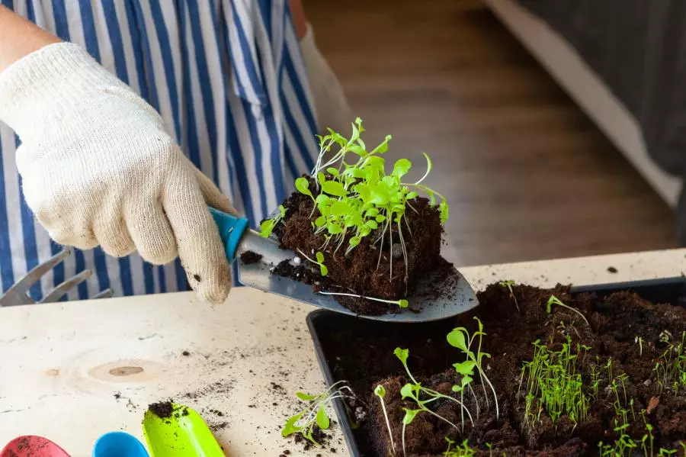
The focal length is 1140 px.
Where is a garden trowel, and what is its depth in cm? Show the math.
Position in the image: (271, 254)
Opposite edges: (225, 249), (477, 304)
Size in pixels = sqrt((477 - 225)^2 + (304 - 249)^2) = 258 px
Real size ≈ 16.0 cm
Distance = focal length * real size / size in pixels = 1140 * 16.0 / 258 = 70.7 cm
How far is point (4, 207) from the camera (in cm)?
83.6
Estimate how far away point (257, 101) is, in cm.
85.9
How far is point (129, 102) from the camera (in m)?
0.726
